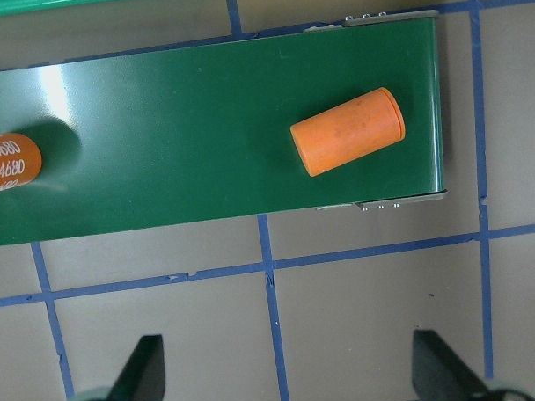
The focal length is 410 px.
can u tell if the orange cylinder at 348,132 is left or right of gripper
That's right.
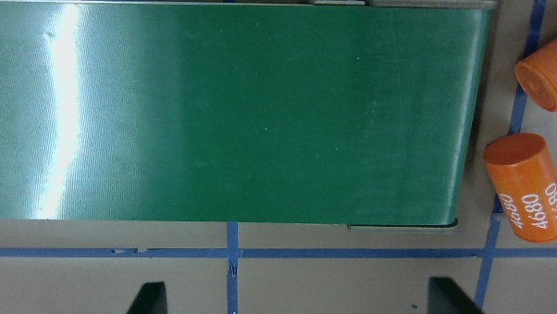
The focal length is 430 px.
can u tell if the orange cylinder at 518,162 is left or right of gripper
That's right.
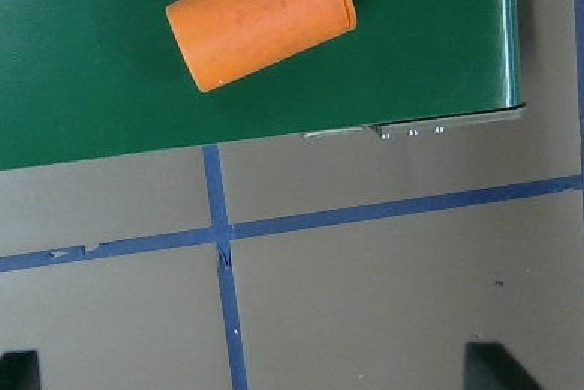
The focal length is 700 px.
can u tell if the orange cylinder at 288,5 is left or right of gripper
That's right.
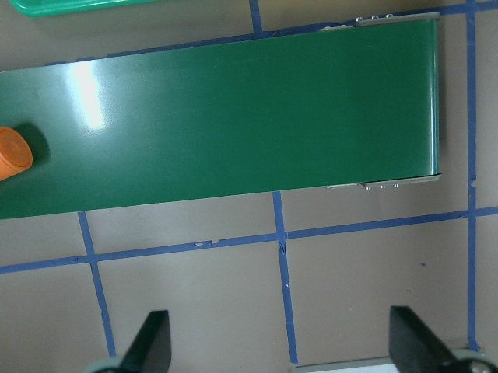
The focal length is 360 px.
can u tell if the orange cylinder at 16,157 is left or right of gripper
That's left.
